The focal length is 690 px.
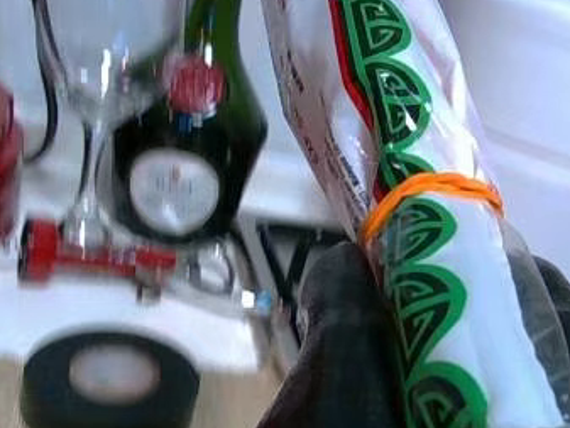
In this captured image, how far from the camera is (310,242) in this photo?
47.9cm

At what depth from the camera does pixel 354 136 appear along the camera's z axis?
88 mm

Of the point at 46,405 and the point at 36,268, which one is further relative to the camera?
the point at 36,268

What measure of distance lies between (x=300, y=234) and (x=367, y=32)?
1.302ft

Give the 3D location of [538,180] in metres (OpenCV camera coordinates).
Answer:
(0.135, -0.018, 0.350)

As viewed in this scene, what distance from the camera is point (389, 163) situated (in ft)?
0.26

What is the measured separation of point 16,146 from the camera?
1.264 feet

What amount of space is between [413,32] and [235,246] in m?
0.37

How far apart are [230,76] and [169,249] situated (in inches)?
4.42

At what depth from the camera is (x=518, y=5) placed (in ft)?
1.13

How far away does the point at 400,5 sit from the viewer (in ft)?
0.32

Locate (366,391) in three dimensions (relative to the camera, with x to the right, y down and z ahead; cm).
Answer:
(0.7, 1.6, 5.9)

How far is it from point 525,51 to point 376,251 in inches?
12.25

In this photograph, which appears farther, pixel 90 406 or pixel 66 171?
pixel 66 171

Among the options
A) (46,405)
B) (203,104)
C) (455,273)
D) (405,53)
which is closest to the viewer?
(455,273)

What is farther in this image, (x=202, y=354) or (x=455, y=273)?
(x=202, y=354)

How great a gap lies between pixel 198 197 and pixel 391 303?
0.38 meters

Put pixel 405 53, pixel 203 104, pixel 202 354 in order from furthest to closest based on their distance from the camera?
pixel 203 104, pixel 202 354, pixel 405 53

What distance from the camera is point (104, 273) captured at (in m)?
0.38

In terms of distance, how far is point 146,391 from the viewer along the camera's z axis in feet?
0.89

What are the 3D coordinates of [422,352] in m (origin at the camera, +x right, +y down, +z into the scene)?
(0.012, 0.012, 0.059)

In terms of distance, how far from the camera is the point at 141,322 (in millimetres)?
347

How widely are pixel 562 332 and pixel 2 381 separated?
26.7 centimetres
